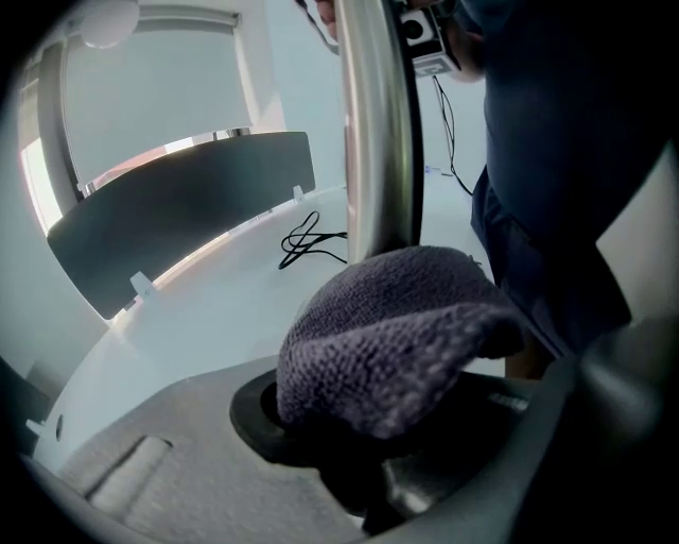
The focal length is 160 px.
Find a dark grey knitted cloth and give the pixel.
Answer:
(393, 334)

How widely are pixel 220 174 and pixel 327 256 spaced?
364mm

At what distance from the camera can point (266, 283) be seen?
0.237 m

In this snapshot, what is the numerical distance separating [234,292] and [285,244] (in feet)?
0.453

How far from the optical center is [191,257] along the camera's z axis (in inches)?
12.35

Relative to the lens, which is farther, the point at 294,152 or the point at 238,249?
the point at 294,152

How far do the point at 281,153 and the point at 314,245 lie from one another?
1.327 ft

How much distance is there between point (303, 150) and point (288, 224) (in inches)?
13.88

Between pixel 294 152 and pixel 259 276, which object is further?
pixel 294 152

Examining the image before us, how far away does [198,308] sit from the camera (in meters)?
0.208

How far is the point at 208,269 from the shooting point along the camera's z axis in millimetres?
292

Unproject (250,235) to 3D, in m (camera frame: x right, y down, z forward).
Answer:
(-0.239, -0.096, 0.394)

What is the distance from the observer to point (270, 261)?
11.03 inches

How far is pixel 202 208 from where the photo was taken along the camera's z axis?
1.003ft

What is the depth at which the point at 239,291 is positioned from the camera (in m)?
0.229

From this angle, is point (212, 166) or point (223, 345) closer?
point (223, 345)

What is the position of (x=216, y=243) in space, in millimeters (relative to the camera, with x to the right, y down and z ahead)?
(-328, -73, 364)

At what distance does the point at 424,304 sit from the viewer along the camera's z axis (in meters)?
0.068
